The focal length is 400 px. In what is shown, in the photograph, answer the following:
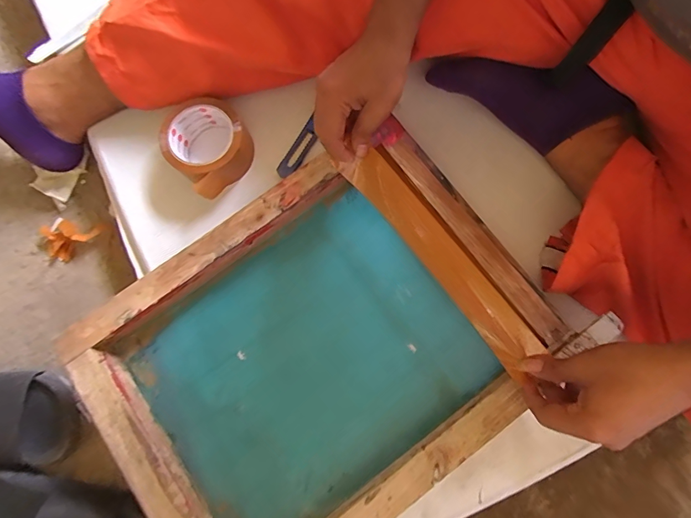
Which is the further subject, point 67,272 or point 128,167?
point 67,272

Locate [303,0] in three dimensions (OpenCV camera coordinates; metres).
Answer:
(-0.044, -0.280, 0.437)

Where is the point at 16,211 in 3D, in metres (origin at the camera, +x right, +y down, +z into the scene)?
(-0.486, -0.072, 0.641)

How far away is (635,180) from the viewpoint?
0.401 meters

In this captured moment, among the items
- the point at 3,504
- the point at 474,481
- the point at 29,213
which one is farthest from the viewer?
the point at 29,213

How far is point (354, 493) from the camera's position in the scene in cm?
43.8

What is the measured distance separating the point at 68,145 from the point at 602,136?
688 millimetres

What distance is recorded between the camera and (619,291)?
398 mm

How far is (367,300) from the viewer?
48.7 cm

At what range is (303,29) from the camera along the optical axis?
45.9 centimetres

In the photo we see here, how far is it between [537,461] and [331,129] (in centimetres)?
42.3

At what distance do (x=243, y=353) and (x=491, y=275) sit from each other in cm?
30.6

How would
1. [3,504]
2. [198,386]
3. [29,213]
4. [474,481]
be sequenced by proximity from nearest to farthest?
[474,481]
[198,386]
[3,504]
[29,213]

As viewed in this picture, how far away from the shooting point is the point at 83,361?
467 mm

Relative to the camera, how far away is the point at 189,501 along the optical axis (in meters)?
0.437

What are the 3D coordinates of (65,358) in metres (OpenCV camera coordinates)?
(-0.308, 0.110, 0.471)

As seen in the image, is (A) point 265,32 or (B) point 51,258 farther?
(B) point 51,258

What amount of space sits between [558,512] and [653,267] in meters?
0.318

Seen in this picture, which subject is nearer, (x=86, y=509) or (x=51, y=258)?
(x=86, y=509)

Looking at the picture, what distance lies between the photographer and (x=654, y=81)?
1.261 ft

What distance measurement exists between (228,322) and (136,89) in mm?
309

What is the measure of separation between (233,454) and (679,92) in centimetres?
61.0

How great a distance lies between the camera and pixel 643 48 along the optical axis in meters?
0.373
